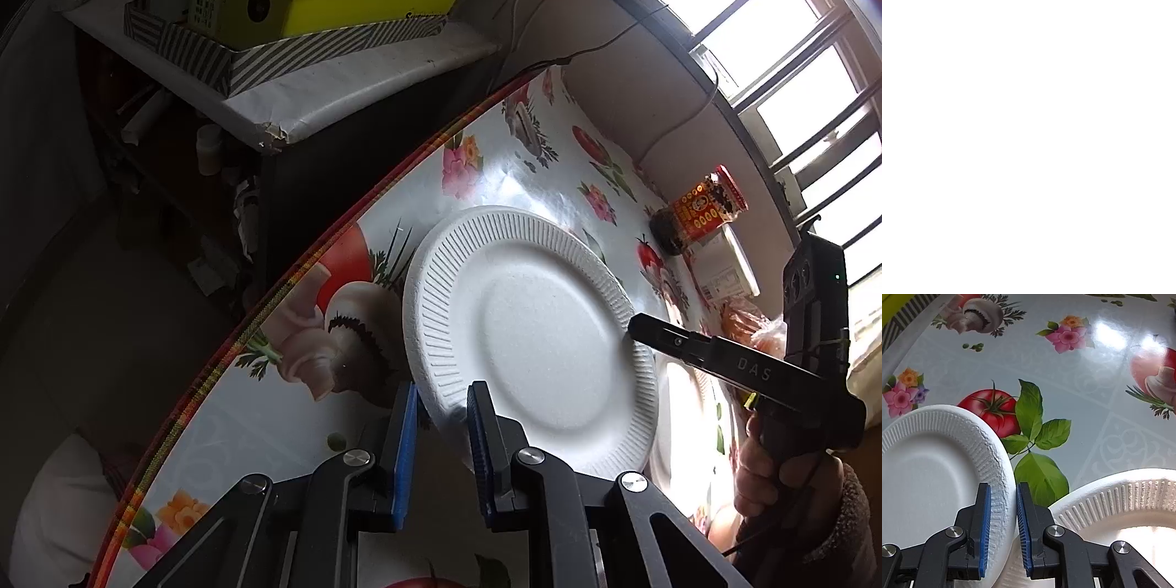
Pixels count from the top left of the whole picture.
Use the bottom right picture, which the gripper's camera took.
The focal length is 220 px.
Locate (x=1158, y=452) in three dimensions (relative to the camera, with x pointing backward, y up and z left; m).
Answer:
(-0.134, -0.009, -0.093)

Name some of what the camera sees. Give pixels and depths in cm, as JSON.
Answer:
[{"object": "tablecloth", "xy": [1088, 392], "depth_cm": 16.3}, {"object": "white ribbed foam plate", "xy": [920, 487], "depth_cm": 15.4}]

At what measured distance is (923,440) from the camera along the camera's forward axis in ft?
0.53

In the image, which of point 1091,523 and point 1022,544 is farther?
point 1091,523

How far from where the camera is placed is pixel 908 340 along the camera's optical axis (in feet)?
0.89

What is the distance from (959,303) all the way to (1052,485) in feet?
0.74

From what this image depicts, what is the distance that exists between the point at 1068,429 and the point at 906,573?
0.439ft

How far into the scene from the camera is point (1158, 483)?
0.349 feet

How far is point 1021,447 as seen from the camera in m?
0.16

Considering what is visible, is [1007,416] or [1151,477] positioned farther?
[1007,416]

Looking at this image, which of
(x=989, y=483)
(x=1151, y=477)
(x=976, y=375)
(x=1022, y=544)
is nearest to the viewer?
(x=1022, y=544)

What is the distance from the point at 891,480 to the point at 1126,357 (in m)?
0.24

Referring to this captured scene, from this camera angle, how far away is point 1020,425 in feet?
0.54

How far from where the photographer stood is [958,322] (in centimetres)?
21.4

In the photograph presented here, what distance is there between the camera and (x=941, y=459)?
15.6cm

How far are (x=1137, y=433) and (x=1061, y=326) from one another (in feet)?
0.42

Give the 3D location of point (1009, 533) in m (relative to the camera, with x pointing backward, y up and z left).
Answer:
(-0.112, -0.051, 0.010)

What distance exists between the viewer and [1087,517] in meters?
0.11
